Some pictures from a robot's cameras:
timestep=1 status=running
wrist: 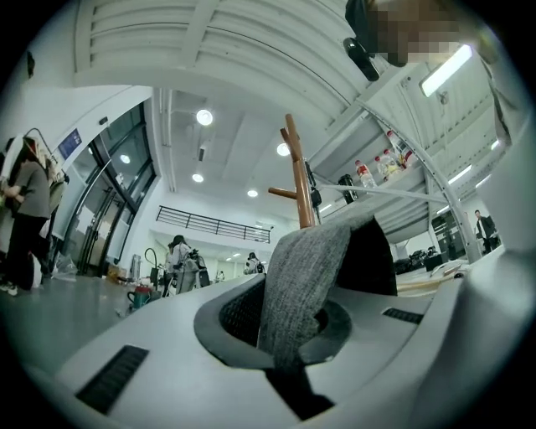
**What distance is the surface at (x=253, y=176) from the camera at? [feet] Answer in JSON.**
{"result_ft": 17.4}

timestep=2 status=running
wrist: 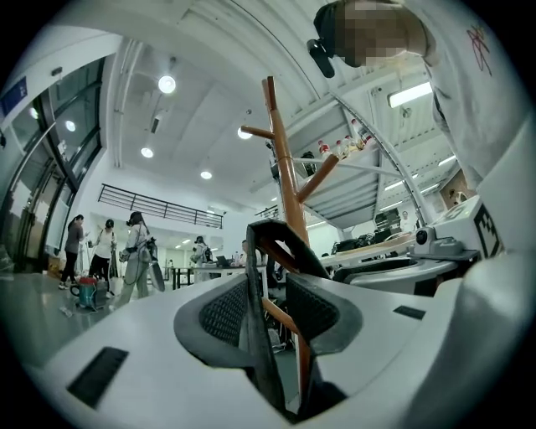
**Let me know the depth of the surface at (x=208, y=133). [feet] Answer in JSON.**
{"result_ft": 11.9}

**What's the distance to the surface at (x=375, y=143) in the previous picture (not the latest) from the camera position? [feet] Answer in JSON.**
{"result_ft": 2.1}

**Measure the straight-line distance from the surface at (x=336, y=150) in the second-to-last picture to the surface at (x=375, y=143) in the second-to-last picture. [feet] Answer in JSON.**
{"result_ft": 1.0}

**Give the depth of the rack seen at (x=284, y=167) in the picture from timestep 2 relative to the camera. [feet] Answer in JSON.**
{"result_ft": 0.7}

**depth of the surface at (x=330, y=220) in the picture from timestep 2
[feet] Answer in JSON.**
{"result_ft": 4.7}

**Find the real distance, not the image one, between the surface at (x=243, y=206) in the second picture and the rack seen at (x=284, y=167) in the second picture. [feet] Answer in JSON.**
{"result_ft": 22.9}

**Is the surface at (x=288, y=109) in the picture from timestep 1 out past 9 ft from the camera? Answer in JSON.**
{"result": false}

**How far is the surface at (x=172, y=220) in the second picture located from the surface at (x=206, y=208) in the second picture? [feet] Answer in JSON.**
{"result_ft": 5.7}

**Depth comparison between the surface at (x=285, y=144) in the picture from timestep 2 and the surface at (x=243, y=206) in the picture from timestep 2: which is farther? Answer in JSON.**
{"result": "surface at (x=243, y=206) in the picture from timestep 2"}

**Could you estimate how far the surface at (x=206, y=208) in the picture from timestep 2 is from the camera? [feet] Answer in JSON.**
{"result_ft": 19.0}

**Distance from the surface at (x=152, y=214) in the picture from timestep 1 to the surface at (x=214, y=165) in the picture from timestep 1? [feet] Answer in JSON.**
{"result_ft": 10.7}

